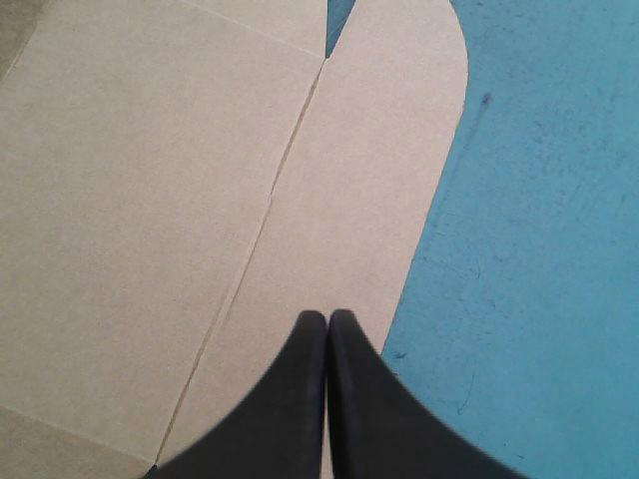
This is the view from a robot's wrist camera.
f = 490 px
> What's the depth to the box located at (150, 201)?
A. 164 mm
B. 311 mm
B
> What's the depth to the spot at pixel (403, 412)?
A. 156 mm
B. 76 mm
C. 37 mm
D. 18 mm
B
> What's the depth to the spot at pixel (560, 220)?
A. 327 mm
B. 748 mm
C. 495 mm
A
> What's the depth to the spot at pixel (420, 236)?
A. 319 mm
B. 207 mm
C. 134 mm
A
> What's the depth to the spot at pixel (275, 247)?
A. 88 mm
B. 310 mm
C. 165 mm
B
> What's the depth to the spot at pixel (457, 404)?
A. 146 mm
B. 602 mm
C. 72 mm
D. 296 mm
D
